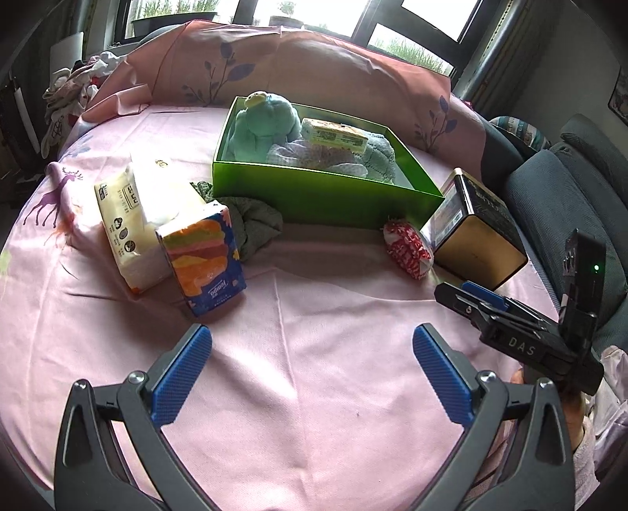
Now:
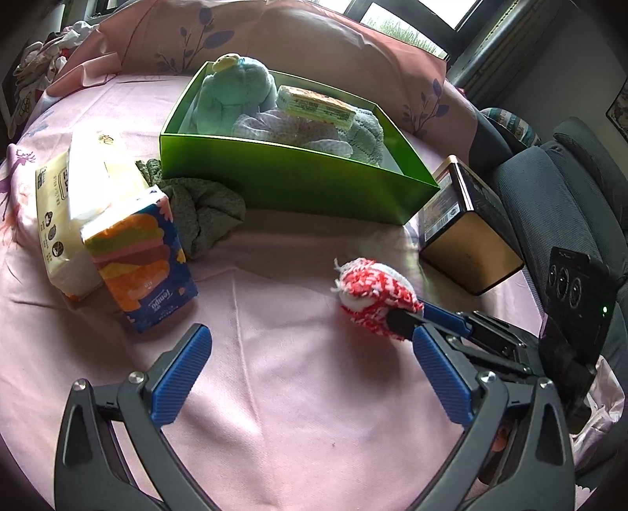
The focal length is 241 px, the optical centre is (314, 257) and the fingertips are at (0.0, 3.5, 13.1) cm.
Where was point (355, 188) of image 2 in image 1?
[371, 203]
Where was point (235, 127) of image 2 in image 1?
[269, 156]
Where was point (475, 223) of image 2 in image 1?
[477, 226]
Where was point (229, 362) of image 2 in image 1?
[271, 340]
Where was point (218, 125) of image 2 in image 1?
[253, 153]
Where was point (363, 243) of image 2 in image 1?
[382, 249]
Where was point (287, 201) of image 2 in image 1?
[316, 215]
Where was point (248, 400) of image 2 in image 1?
[287, 370]
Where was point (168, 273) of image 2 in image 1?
[226, 267]
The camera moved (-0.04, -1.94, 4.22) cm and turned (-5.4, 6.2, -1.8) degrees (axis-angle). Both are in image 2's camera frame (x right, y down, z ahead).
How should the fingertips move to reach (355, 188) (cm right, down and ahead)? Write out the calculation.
Same point in image 1: (371, 203)
Lens distortion: small
Corrected for the turn = (371, 203) rotated by (5.4, -6.2, 1.8) degrees = (347, 181)
Disparity in x = 347 − 355 = -8 px, too small to triangulate
Depth by eye ≈ 21.0 cm
Right of the camera ≈ 3.6 cm
Down from the camera ≈ -6.2 cm
Offset = (right, down, depth) − fingertips = (3.6, -6.2, 21.0) − (0.0, 3.5, 13.1) = (3.6, -9.7, 7.9) cm
Between the fingers? no
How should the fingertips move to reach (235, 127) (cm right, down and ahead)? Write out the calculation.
Same point in image 1: (269, 156)
Lens distortion: too large to triangulate
Depth by eye ≈ 18.7 cm
Right of the camera ≈ -7.2 cm
Down from the camera ≈ -11.7 cm
Offset = (right, down, depth) − fingertips = (-7.2, -11.7, 18.7) − (0.0, 3.5, 13.1) = (-7.2, -15.2, 5.6) cm
Between the fingers? no
